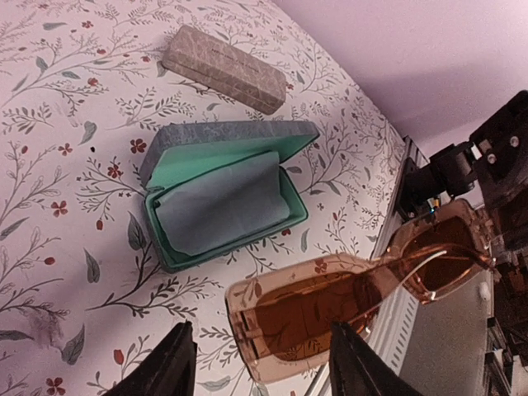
(1) to get to the case at (184,152), which way does the gripper go and how far on each axis
I need it in centimetres.
Solution: 5.1 cm left, 3.5 cm up, 11.0 cm forward
